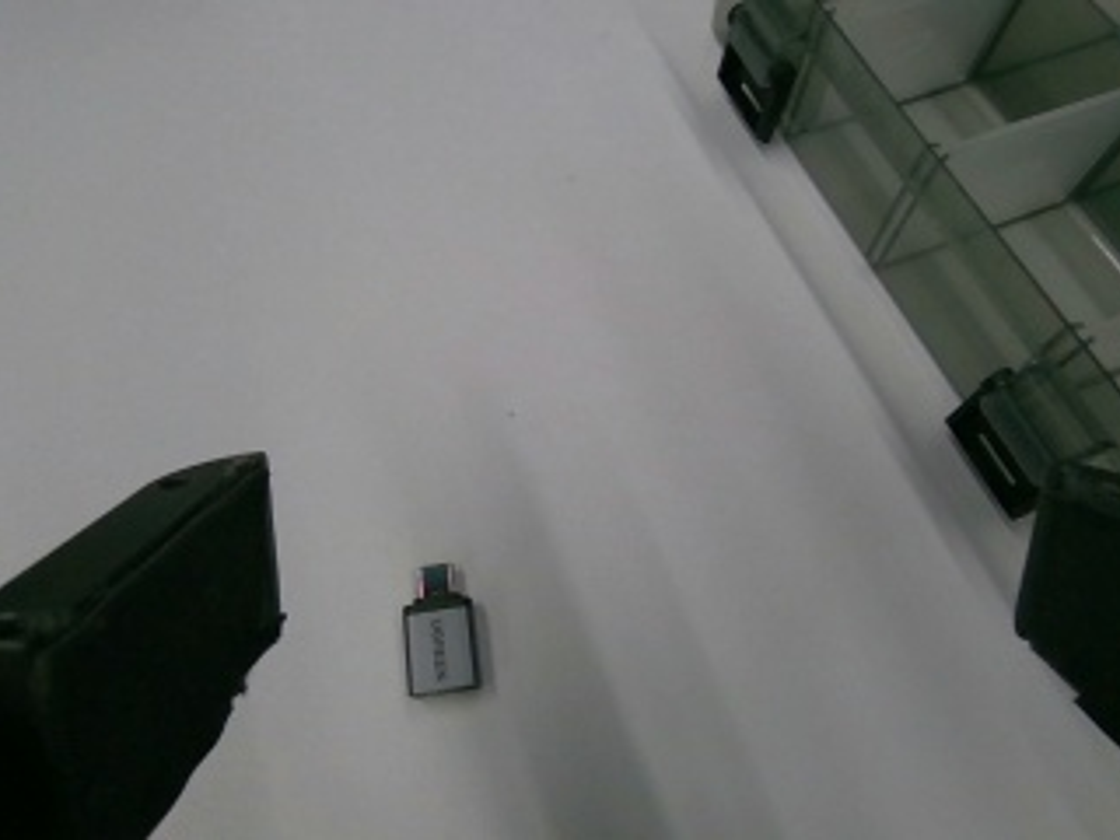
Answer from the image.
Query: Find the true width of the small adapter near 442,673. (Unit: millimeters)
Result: About 14 millimeters.
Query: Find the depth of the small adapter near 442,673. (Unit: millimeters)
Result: Roughly 154 millimeters.
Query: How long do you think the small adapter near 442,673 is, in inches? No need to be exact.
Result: Around 1 inch long.
